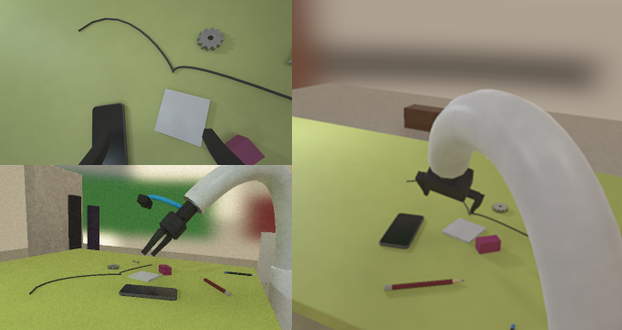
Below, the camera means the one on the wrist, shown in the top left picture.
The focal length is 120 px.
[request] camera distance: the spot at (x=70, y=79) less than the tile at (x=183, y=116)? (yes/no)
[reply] No
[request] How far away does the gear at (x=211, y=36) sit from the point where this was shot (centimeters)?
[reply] About 21.6 cm
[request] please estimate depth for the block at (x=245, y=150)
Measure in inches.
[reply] About 6.0 in
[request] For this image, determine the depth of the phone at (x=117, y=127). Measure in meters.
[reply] About 0.216 m
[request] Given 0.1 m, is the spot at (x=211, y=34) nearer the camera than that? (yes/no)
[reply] No
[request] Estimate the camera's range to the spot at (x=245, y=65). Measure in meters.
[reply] About 0.200 m
